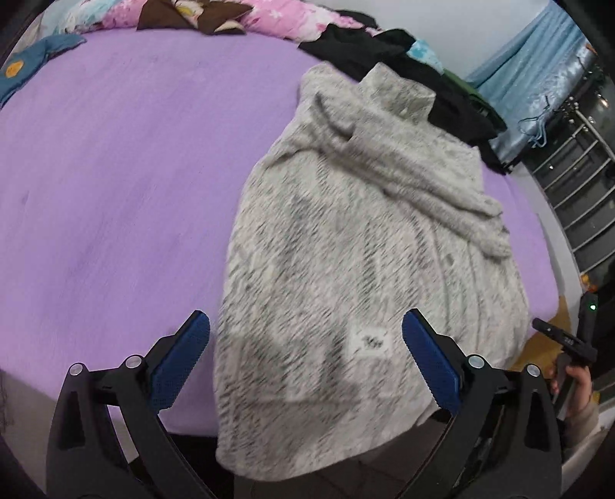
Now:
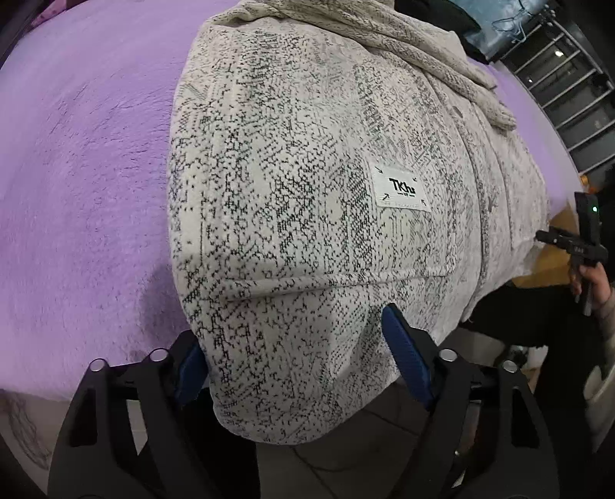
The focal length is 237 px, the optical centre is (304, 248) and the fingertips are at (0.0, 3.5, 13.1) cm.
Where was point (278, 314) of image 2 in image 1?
[270, 412]
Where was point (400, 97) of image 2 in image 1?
[397, 257]
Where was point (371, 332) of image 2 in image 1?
[328, 428]
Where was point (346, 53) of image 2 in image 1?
[363, 209]
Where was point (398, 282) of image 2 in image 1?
[353, 402]
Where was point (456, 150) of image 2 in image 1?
[433, 302]
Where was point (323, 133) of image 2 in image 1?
[324, 305]
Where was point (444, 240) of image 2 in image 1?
[399, 375]
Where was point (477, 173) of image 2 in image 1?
[448, 319]
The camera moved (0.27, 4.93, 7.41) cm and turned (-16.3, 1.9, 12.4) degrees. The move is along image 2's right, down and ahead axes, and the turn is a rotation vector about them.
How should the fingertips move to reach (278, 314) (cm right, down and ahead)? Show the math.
Same point in image 1: (270, 412)
Lens distortion: too large to triangulate
Depth by eye ≈ 9.5 cm
Right of the camera = (x − centre x) × depth / focal length = (278 − 304) × 9.5 / 237 = -1.0 cm
Down from the camera = (y − centre y) × depth / focal length = (314 − 248) × 9.5 / 237 = 2.6 cm
Offset = (right, down, depth) − fingertips = (-1.0, 2.6, 9.5) − (0.0, 3.5, 13.1) = (-1.0, -0.9, -3.6) cm
Between the fingers? maybe
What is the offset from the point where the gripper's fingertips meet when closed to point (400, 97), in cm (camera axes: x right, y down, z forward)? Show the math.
Same point in image 1: (397, 257)
Lens distortion: too large to triangulate
Depth by eye ≈ 15.7 cm
Right of the camera ≈ 8.1 cm
Down from the camera ≈ -12.8 cm
Offset = (right, down, depth) − fingertips = (8.1, -12.8, 15.7) − (0.0, 3.5, 13.1) = (8.1, -16.3, 2.6) cm
Between the fingers? no
